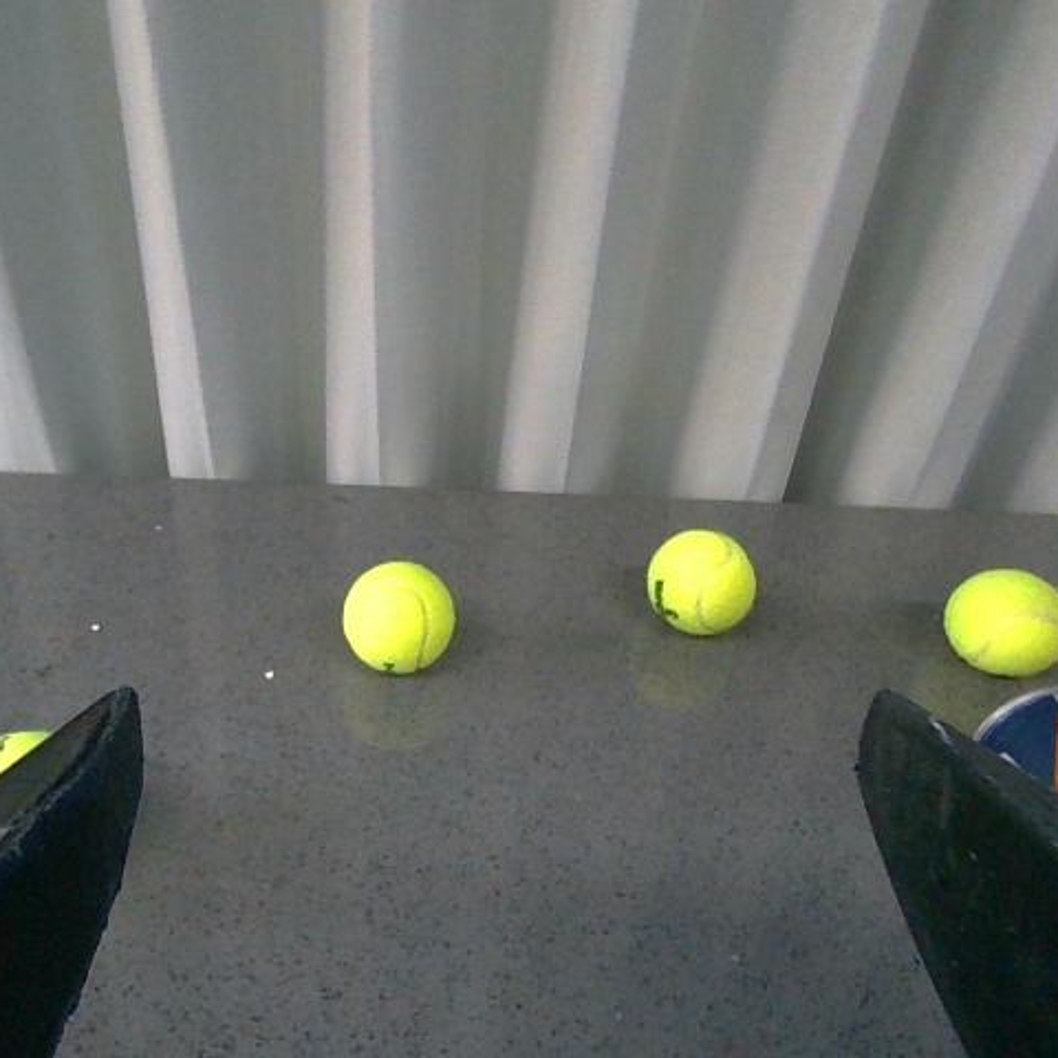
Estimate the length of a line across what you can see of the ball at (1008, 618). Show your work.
Actual size ≈ 6.6 cm
Endpoints: (1008, 569), (1008, 675)
Size in the image = 675 - 569 = 106 px
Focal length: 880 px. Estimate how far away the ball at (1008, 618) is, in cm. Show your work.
Depth = focal length * actual size / size in the image = 880 * 6.6 / 106 = 54.8 cm
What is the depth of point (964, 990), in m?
0.08
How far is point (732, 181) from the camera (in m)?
0.64
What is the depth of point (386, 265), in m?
0.64
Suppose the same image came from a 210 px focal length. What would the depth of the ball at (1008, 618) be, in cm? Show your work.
Depth = focal length * actual size / size in the image = 210 * 6.6 / 106 = 13.1 cm
